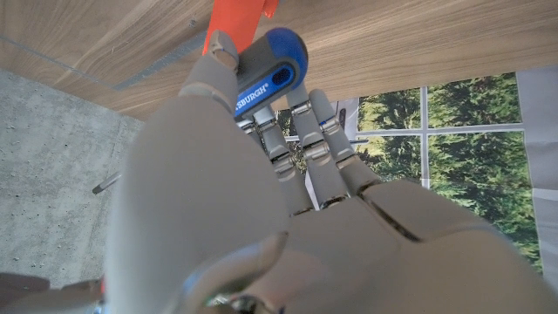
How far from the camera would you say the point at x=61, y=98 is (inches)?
24.2 in

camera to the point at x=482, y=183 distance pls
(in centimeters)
29.7 cm

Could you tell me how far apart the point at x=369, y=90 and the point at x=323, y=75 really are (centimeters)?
10.6 cm

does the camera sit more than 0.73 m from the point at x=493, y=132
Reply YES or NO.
NO

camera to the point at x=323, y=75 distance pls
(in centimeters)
37.6 cm

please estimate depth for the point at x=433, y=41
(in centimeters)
27.6 cm

